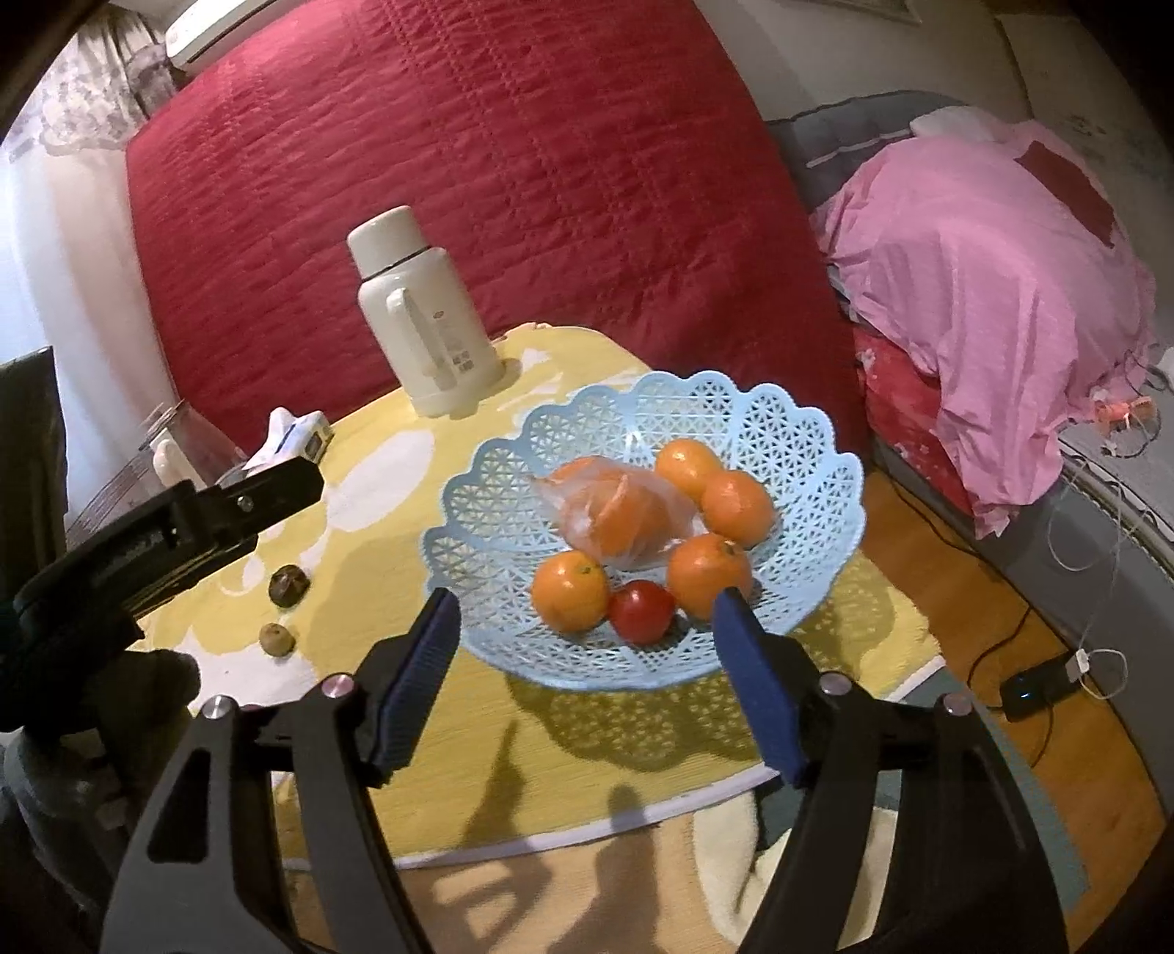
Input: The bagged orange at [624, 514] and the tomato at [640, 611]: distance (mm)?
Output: That's roughly 43 mm.
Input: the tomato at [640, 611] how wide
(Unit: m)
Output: Around 0.030 m across.
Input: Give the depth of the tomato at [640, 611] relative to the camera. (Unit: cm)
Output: It's about 18.8 cm away.
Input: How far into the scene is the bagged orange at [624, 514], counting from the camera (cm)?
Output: It's 20.0 cm away.
